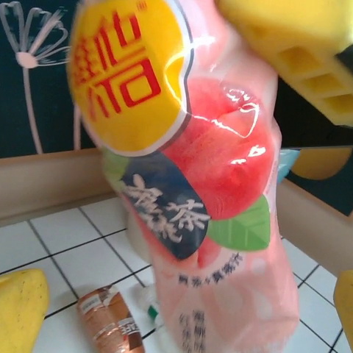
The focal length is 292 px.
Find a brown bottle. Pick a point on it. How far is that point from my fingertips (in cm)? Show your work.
Where the fingertips would meet: at (191, 284), depth ≈ 9.4 cm
Brown bottle: at (107, 323), depth ≈ 35.9 cm
Forward = object depth - fingertip depth = 35.9 - 9.4 = 26.5 cm
Right of the fingertips ≈ -10.0 cm
Down from the fingertips ≈ 14.7 cm
Distance = sqrt(forward^2 + right^2 + down^2) = sqrt(26.5^2 + (-10.0)^2 + 14.7^2) = 31.9 cm
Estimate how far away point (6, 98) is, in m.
0.440
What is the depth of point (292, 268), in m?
0.637
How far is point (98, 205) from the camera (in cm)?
62.6
